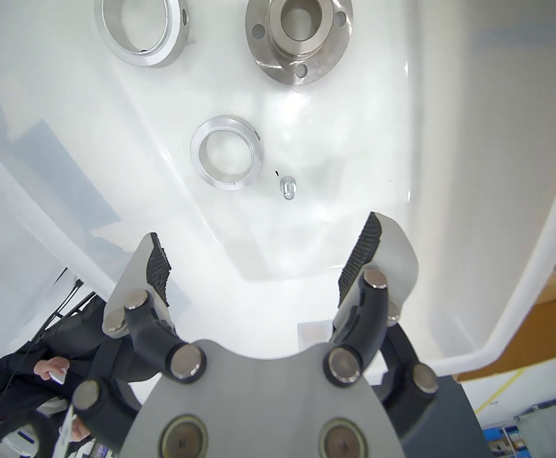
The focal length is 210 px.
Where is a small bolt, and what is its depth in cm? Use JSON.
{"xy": [288, 188], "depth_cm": 15.9}
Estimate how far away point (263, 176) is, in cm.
16.1
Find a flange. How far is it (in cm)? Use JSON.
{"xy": [298, 39], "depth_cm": 9.9}
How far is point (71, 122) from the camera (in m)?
0.147
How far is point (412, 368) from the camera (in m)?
0.065
